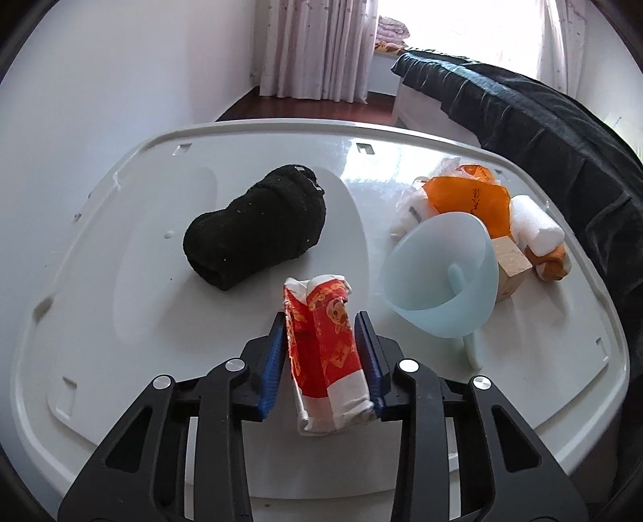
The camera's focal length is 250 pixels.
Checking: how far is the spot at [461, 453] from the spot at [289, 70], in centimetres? About 198.8 centimetres.
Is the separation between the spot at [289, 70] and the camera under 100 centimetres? No.
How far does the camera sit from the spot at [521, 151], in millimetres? About 353 millimetres.
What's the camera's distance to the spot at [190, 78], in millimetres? About 644 millimetres.
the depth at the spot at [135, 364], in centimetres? About 10.1 centimetres.
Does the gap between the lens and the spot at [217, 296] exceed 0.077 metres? Yes.
